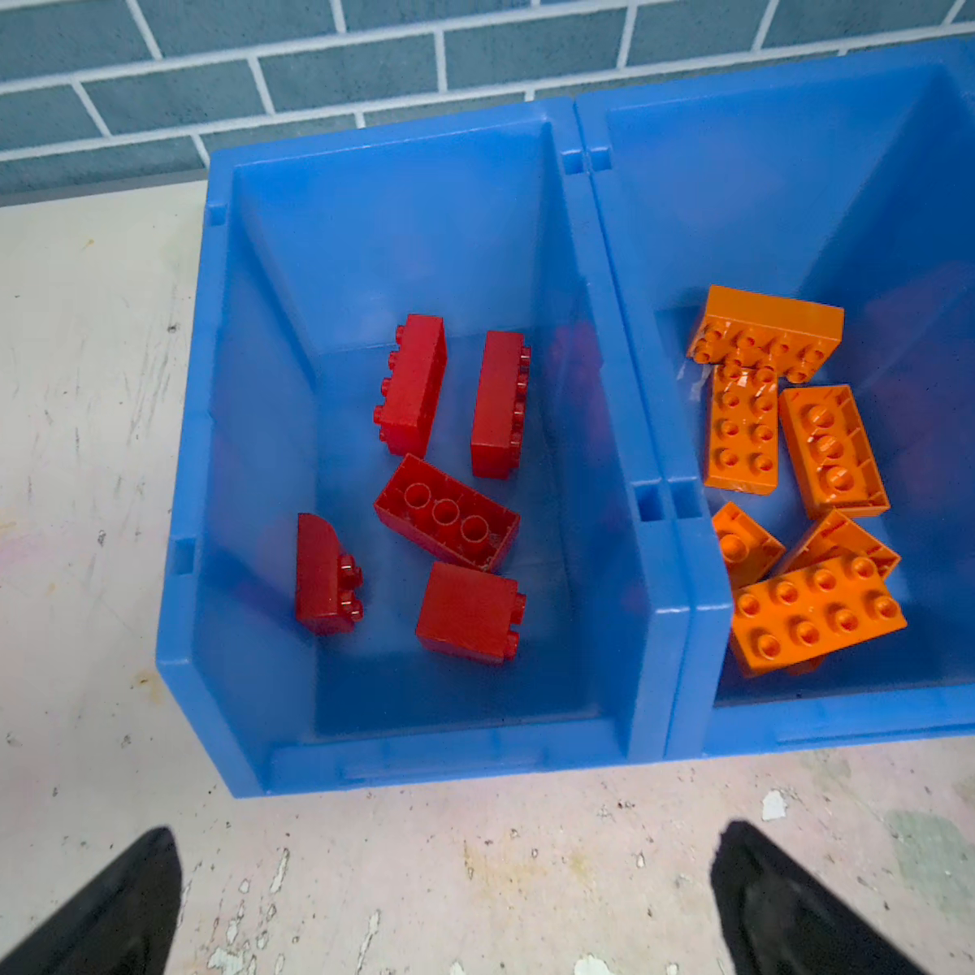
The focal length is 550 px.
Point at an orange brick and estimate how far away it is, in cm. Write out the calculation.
Location: (825, 431)
Edges: (814, 388), (849, 515)
Size in the image = sqrt((849 - 814)**2 + (515 - 388)**2) = 132 px
Actual size ~ 6.1 cm
Depth = focal length * actual size / size in the image = 550 * 6.1 / 132 = 25.4 cm
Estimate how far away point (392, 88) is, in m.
0.388
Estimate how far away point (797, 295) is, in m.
0.292
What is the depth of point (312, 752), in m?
0.197
